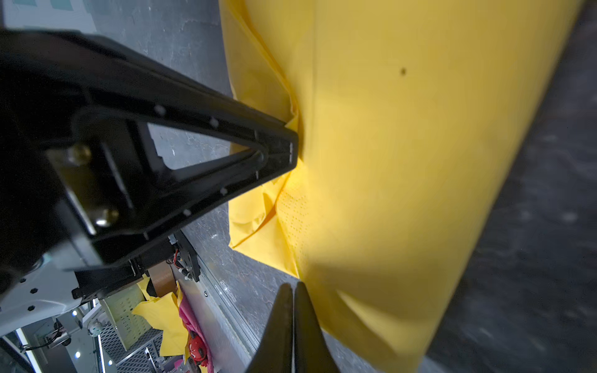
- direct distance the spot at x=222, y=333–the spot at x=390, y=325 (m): 0.383
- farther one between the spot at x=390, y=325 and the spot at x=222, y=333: spot at x=222, y=333
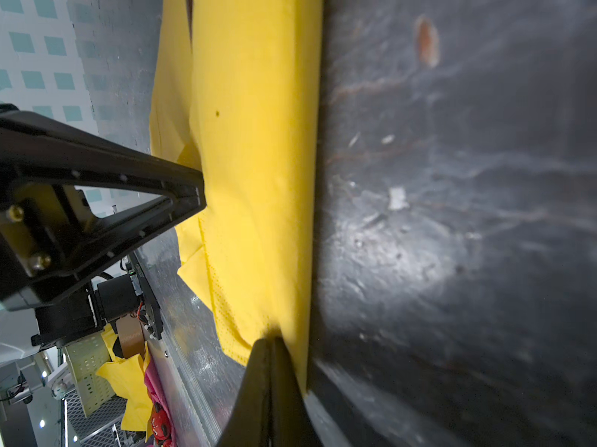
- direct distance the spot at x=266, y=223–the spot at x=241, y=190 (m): 0.016
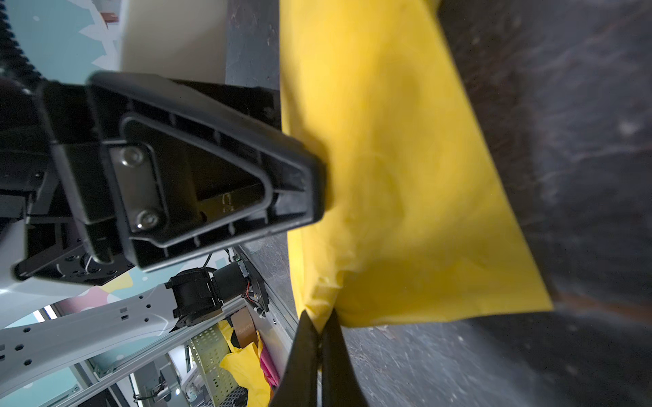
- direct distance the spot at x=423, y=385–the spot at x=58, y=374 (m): 0.921
